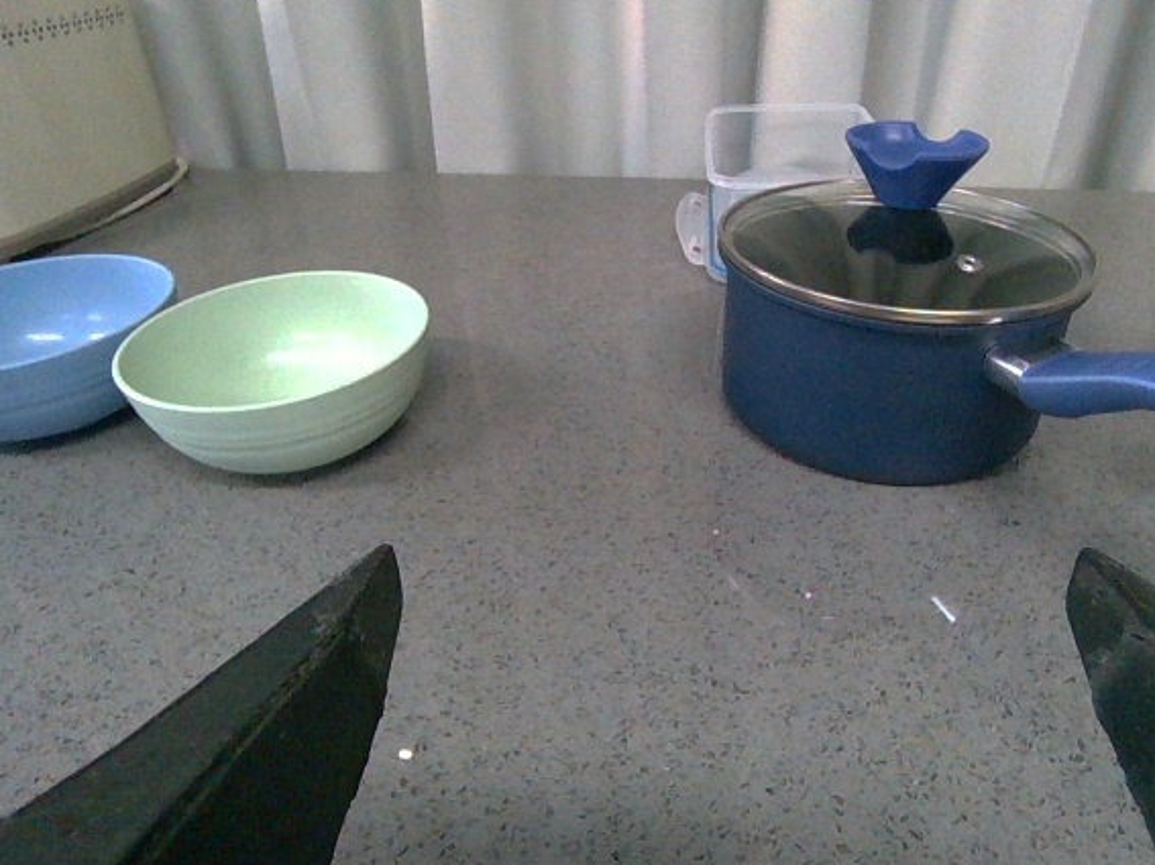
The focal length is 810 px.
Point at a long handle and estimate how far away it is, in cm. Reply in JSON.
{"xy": [1066, 381], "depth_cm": 29.6}
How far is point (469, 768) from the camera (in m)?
0.249
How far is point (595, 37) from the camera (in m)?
0.734
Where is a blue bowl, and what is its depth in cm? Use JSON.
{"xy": [70, 306], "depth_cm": 47.0}
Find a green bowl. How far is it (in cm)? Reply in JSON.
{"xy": [273, 375], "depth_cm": 43.0}
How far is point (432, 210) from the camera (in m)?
0.698
